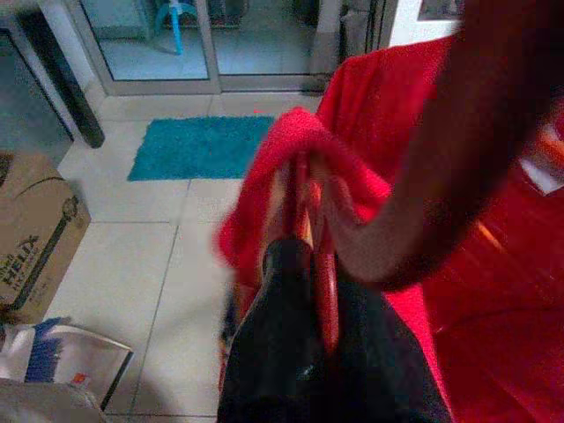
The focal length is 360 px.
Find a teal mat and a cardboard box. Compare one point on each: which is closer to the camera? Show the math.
Teal mat: pixel (198, 146), depth ≈ 121.6 cm
Cardboard box: pixel (31, 230), depth ≈ 82.2 cm
Depths: 82.2 < 121.6
Answer: cardboard box
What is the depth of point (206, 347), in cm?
83.2
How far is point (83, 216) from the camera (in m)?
1.009
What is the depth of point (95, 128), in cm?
120.5
